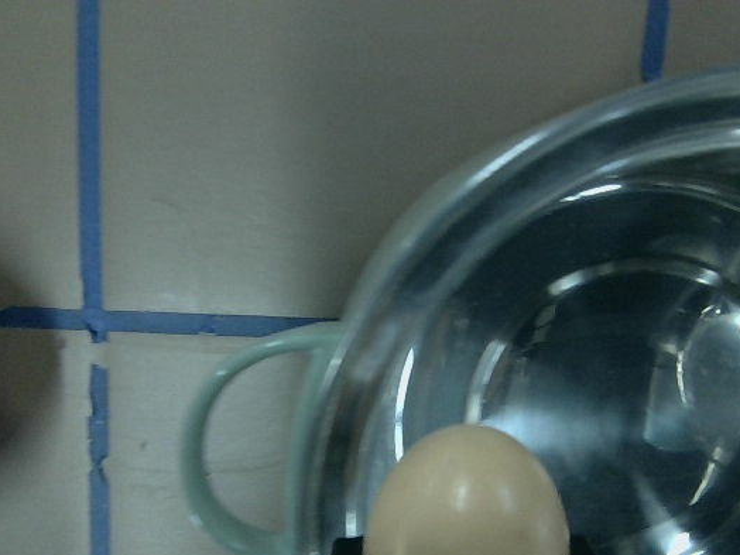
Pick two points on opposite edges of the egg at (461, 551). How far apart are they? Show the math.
Physical span ≈ 4.4 cm
Opposite edges: (363, 551), (568, 551)
Apparent span = 568 - 363 = 205 px
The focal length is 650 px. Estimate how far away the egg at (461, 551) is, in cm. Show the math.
Depth = focal length × physical span / apparent span = 650 × 4.4 / 205 = 14.0 cm
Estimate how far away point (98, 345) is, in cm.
30.5
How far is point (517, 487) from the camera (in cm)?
13.9
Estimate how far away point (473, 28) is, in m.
0.28
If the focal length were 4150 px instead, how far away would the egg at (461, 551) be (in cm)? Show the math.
Depth = focal length × physical span / apparent span = 4150 × 4.4 / 205 = 89.1 cm
